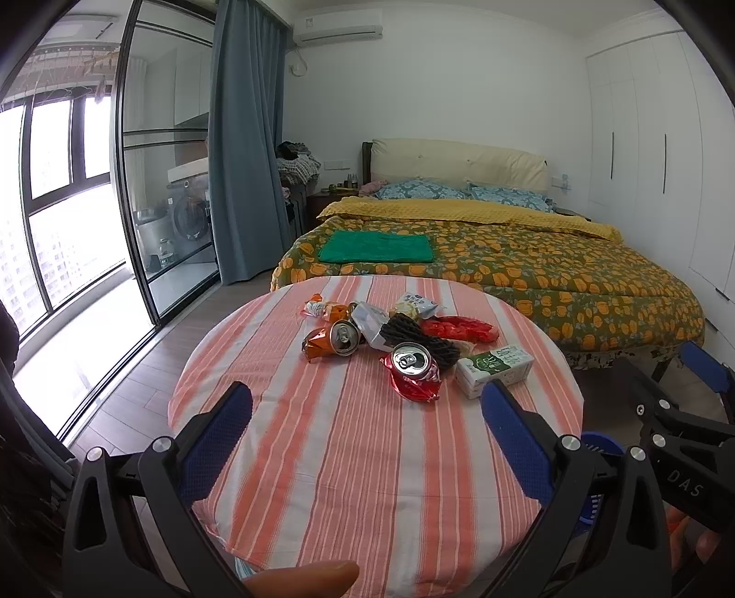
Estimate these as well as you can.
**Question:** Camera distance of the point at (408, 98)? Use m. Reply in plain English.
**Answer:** The depth of the point at (408, 98) is 2.1 m.

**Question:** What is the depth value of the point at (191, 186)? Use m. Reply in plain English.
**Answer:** In camera coordinates, the point at (191, 186) has a depth of 2.1 m.

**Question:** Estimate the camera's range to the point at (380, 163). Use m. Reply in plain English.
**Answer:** The point at (380, 163) has a depth from the camera of 2.3 m.

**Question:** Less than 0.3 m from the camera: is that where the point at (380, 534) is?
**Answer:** yes

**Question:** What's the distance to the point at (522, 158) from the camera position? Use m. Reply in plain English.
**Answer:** Measured from the camera, the point at (522, 158) is 2.0 m away.

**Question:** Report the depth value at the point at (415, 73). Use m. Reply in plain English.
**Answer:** Relative to the camera, the point at (415, 73) sits at a depth of 1.9 m.

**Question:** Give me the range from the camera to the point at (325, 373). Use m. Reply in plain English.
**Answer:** From the look of it, the point at (325, 373) is 0.4 m from the camera.

